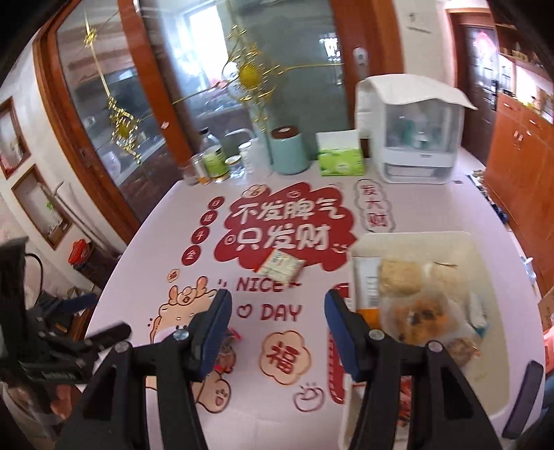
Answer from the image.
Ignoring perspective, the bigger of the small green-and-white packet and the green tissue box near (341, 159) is the green tissue box.
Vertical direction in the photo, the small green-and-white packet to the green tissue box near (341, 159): up.
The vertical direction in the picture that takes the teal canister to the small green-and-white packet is down.
